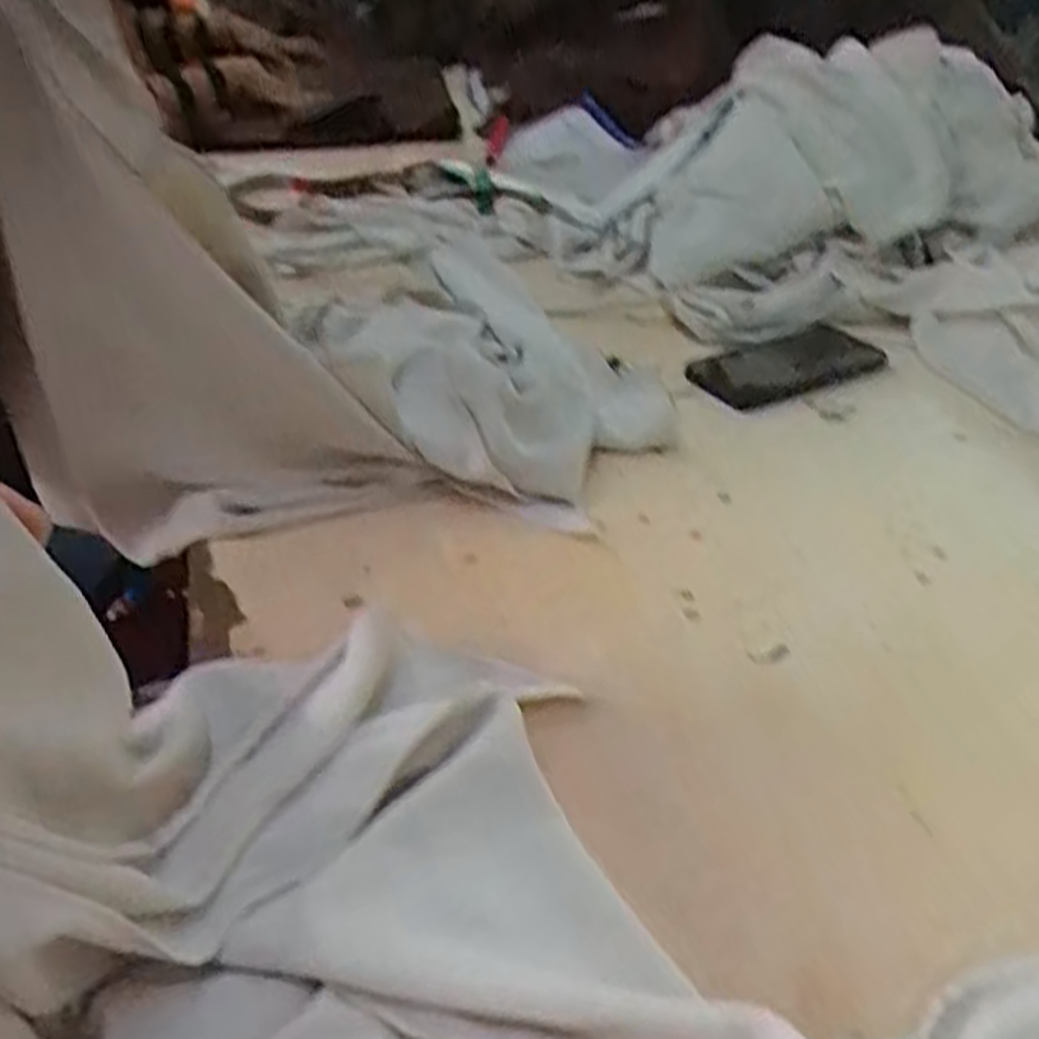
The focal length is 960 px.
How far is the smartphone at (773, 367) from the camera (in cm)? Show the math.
Edges: (704, 391), (868, 343)
Physical span across the view: about 13.6 cm
Apparent span = sqrt((868 - 704)^2 + (391 - 343)^2) = 171 px
Depth = focal length * physical span / apparent span = 960 * 13.6 / 171 = 76.4 cm
